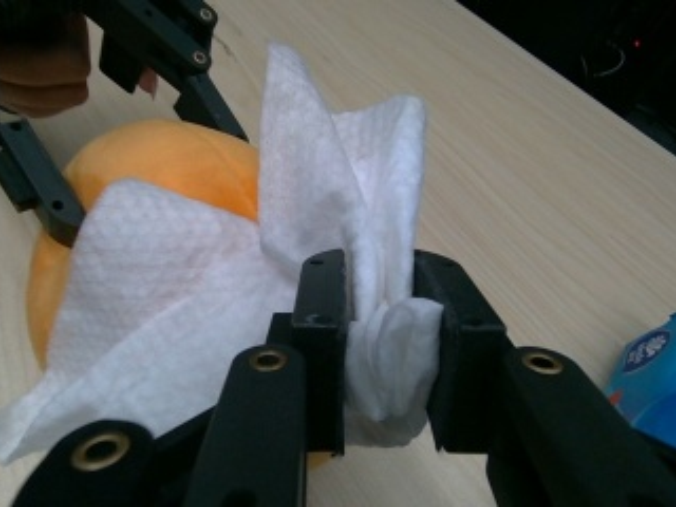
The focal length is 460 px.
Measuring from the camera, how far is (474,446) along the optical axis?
75mm

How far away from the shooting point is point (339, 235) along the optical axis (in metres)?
0.099

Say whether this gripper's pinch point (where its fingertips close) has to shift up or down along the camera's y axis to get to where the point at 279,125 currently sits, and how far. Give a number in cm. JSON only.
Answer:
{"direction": "up", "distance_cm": 3.8}

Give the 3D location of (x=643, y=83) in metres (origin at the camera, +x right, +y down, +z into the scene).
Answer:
(1.011, -0.564, 1.525)

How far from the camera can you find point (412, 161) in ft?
0.362

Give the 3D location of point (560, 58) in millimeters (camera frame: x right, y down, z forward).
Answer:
(745, -654, 1537)

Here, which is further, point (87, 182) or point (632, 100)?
point (632, 100)

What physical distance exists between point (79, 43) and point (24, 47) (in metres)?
0.021

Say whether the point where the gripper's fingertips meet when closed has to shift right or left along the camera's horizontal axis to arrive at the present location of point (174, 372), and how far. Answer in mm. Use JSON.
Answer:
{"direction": "left", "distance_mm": 41}

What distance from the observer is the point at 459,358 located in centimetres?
7.1

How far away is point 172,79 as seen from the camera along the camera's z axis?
18.1 centimetres

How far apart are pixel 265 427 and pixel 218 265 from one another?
0.064m

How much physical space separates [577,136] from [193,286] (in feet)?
1.405

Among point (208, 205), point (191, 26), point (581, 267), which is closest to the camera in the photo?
point (208, 205)

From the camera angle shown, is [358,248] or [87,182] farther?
[87,182]

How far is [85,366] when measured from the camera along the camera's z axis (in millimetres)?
102

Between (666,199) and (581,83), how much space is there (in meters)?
1.522

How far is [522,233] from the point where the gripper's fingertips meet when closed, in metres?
0.242

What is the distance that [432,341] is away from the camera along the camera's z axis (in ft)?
0.254

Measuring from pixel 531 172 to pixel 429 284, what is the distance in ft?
1.063

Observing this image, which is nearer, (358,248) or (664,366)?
(358,248)

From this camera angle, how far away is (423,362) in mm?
78

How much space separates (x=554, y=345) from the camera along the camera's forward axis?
264mm

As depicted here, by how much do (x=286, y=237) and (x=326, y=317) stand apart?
40mm

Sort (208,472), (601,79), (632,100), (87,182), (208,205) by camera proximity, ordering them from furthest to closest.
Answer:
1. (601,79)
2. (632,100)
3. (87,182)
4. (208,205)
5. (208,472)

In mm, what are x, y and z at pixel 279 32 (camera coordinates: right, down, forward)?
(-54, -206, 426)

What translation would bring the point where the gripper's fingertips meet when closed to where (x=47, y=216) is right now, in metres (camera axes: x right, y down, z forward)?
(-0.094, -0.018, 0.023)
